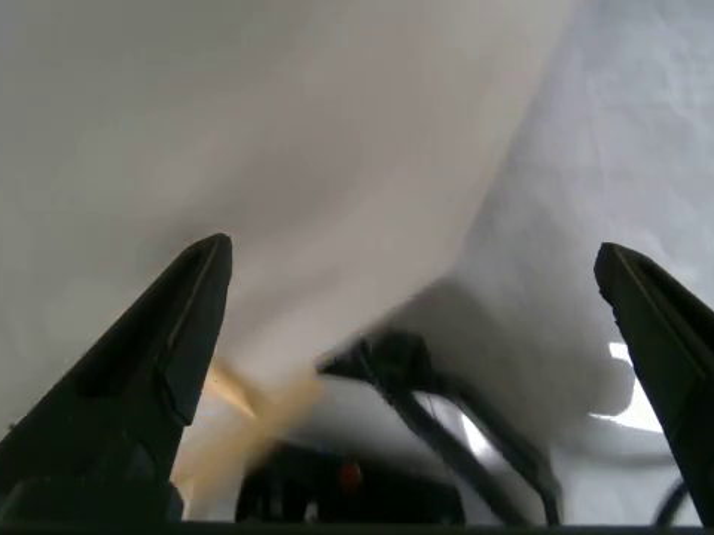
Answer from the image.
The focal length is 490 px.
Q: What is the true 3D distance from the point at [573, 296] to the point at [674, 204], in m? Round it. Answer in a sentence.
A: I get 0.18 m.
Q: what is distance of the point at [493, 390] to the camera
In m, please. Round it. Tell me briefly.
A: About 0.77 m from the camera.
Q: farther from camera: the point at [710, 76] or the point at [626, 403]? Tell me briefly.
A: The point at [626, 403], I'd say.
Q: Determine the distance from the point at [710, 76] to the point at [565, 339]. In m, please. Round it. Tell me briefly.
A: 0.39 m or so.
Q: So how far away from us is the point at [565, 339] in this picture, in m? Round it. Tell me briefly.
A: Around 0.70 m.
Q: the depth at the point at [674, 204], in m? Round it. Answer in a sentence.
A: That's 0.62 m.
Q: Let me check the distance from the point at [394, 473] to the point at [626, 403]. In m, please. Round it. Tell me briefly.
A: Approximately 0.38 m.
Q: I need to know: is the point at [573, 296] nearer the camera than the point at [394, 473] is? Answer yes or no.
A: no
